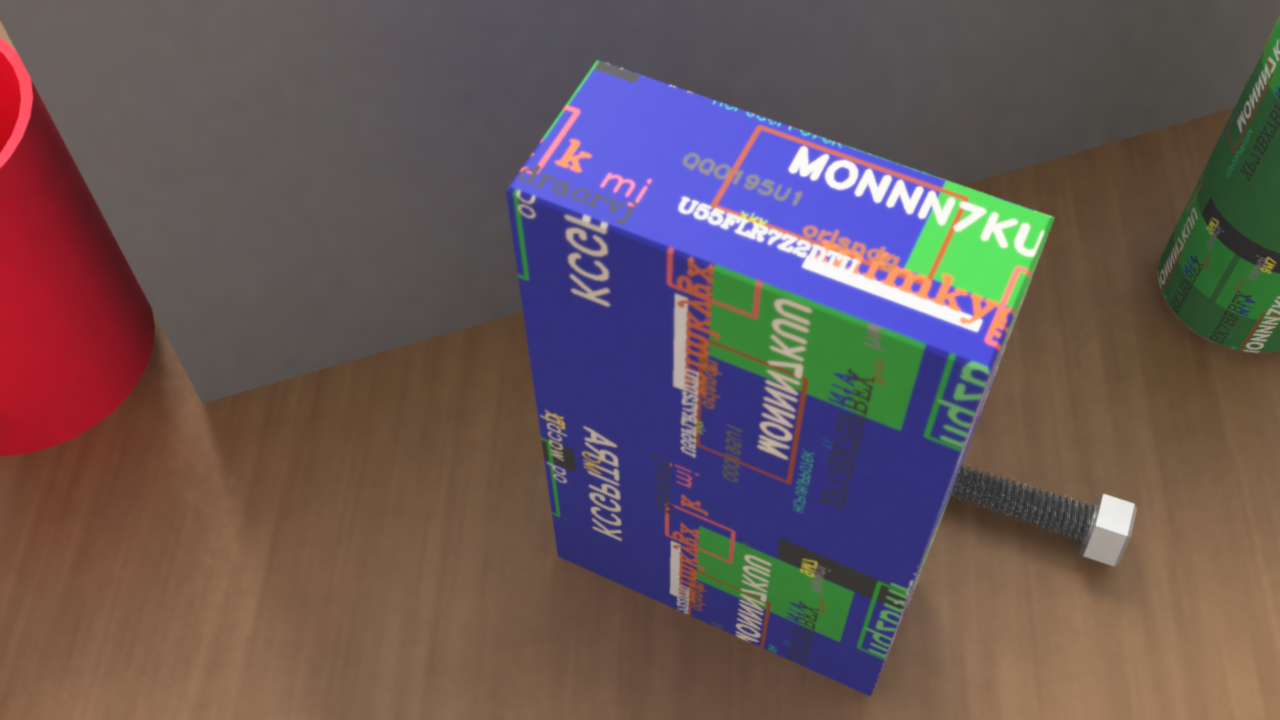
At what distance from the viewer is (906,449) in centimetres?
27.7

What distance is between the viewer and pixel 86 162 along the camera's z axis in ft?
1.132

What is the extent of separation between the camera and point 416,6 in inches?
13.40

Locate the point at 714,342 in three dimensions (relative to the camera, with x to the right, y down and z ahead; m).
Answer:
(0.015, -0.004, 0.278)

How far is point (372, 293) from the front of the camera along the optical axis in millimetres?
424

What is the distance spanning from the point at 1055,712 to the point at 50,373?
30.2 cm

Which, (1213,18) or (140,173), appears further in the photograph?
(1213,18)

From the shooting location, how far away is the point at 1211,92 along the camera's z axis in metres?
0.490

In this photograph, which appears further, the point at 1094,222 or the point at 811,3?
the point at 1094,222

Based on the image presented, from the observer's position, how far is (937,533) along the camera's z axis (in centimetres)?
41.2

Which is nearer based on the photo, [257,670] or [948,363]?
[948,363]

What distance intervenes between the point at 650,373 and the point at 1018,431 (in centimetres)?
17.5

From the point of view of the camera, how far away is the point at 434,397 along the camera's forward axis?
0.440 metres

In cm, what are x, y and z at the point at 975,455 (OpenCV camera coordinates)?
(10.3, 2.9, 42.6)

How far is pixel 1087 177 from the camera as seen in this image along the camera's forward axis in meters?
0.486

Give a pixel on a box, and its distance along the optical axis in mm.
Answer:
(756, 360), 277 mm

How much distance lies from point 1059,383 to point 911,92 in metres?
0.103

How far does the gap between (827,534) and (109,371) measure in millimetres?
235
